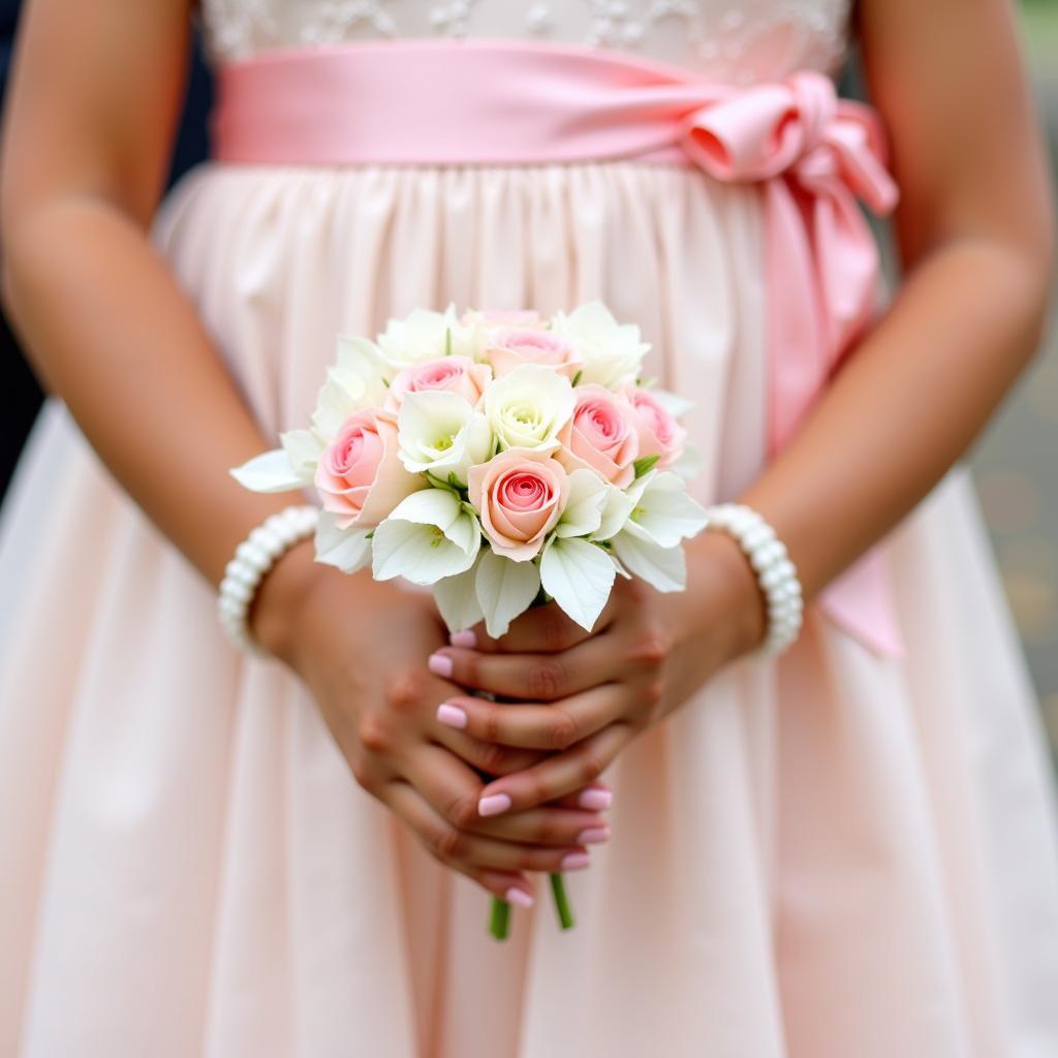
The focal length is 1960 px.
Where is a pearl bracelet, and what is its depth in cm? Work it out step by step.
Pixel: (765, 570)
Endpoints: (735, 503), (796, 640)
Size in pixels = sqrt((796 - 735)^2 + (640 - 503)^2) = 150 px
Real size ≈ 5.8 cm
Distance from the camera = focal length * real size / size in pixels = 1960 * 5.8 / 150 = 75.8 cm
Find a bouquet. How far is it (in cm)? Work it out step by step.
Pixel: (496, 466)
Endpoints: (284, 434), (703, 514)
Size in pixels = sqrt((703 - 284)^2 + (514 - 434)^2) = 427 px
Real size ≈ 14.6 cm
Distance from the camera = focal length * real size / size in pixels = 1960 * 14.6 / 427 = 67.0 cm
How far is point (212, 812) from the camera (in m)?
0.829
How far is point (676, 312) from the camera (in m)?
0.819
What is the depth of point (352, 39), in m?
0.829
